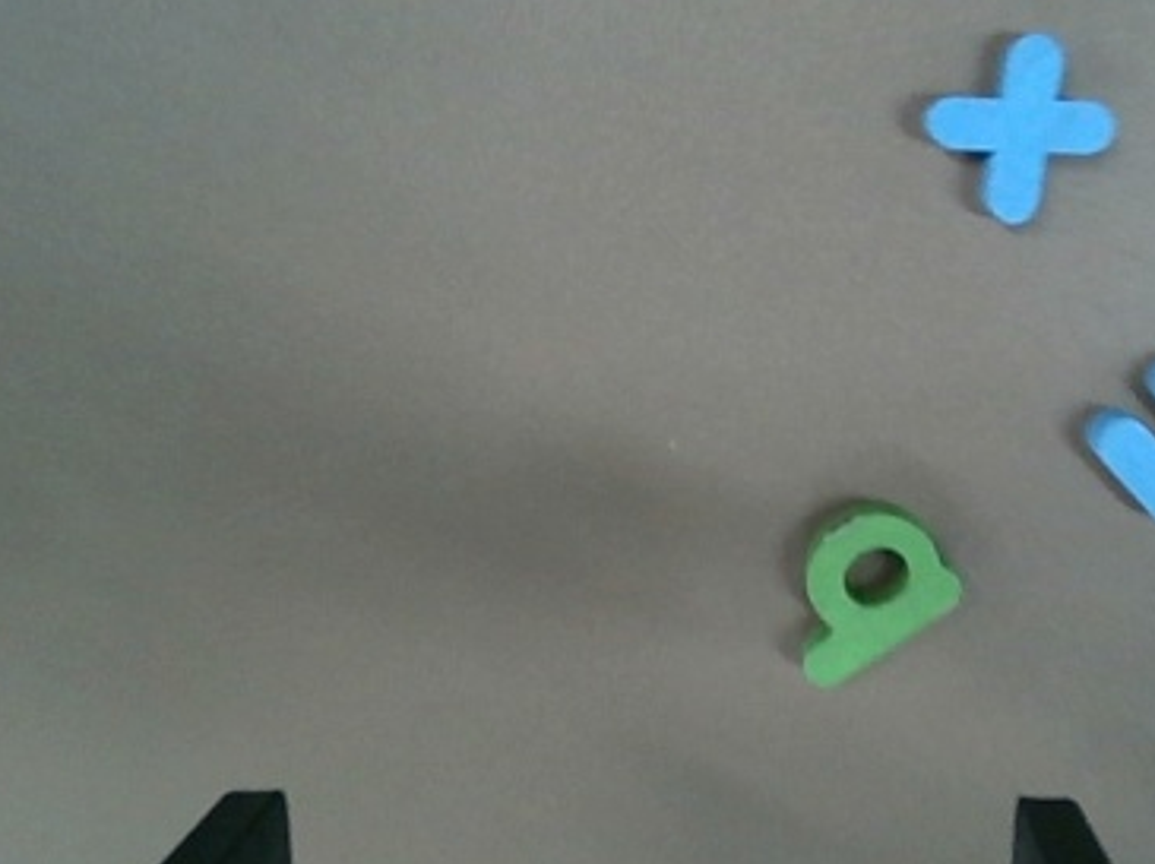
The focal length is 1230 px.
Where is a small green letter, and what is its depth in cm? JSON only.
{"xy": [868, 625], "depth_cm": 21.8}
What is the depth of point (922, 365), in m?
0.21
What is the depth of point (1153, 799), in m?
0.23
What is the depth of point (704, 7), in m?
0.20
